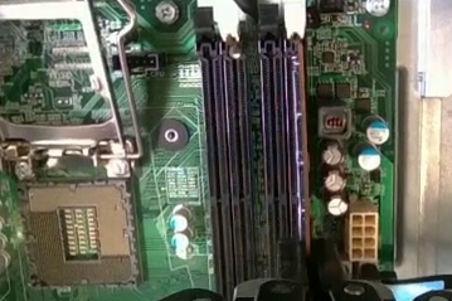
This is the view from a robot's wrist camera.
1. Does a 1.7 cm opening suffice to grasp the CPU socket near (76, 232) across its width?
nope
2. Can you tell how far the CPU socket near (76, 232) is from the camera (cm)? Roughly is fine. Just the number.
19
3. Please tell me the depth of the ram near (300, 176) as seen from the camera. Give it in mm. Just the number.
171
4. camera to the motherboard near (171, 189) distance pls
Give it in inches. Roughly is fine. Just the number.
7
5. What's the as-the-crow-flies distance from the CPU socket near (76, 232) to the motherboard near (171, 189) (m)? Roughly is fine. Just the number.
0.04
